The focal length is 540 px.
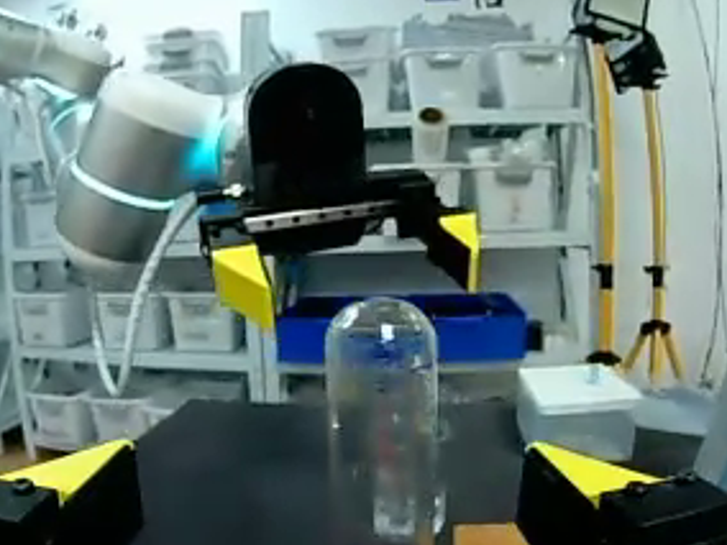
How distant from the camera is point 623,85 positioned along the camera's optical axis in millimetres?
1892

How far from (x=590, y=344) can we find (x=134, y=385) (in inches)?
72.19

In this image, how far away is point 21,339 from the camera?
2009mm

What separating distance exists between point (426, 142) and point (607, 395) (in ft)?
4.196

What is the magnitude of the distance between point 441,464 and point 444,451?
0.029 m

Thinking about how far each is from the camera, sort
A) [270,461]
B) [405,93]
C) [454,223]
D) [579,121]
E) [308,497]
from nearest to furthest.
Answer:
[454,223] < [308,497] < [270,461] < [579,121] < [405,93]

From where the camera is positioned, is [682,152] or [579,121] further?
[682,152]

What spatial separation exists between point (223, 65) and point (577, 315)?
1.803 m

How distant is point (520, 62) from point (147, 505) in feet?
5.725

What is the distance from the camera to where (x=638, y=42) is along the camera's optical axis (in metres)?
1.670

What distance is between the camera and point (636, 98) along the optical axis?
2129mm

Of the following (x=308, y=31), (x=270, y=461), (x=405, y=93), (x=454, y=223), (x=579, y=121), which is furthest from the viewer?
(x=308, y=31)

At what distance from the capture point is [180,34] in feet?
6.116

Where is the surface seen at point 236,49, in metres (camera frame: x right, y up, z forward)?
(-0.585, 1.044, 2.334)

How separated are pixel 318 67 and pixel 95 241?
0.810 ft

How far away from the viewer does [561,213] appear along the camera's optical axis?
2089mm

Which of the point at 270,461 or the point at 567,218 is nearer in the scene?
the point at 270,461

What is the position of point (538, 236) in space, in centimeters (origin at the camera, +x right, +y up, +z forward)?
(58.8, 11.8, 174.6)

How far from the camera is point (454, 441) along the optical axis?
1.803 ft

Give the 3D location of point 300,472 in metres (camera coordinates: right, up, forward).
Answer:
(-0.058, -0.189, 0.486)

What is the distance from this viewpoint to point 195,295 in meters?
1.941

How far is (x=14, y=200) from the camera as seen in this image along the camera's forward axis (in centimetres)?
205.3

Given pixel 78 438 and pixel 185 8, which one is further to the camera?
pixel 185 8
